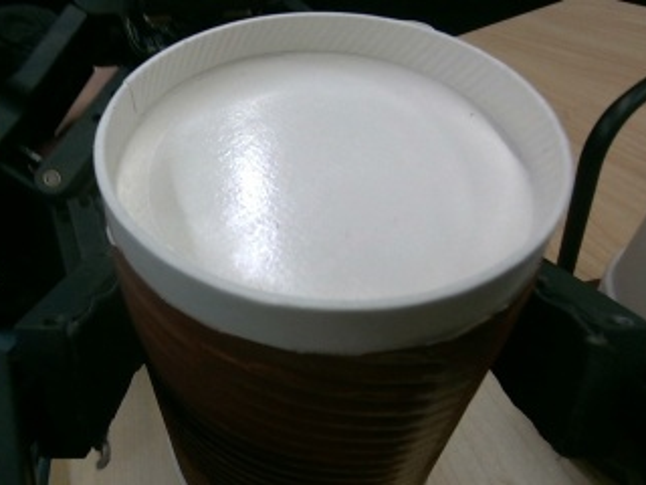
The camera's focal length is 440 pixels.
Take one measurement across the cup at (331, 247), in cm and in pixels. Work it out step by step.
Actual size ≈ 5.6 cm
Endpoints: (116, 250), (544, 245)
Apparent size = sqrt((544 - 116)^2 + (250 - 245)^2) = 428 px
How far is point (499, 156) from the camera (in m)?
0.074
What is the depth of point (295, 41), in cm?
9.2
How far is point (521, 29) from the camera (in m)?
0.476
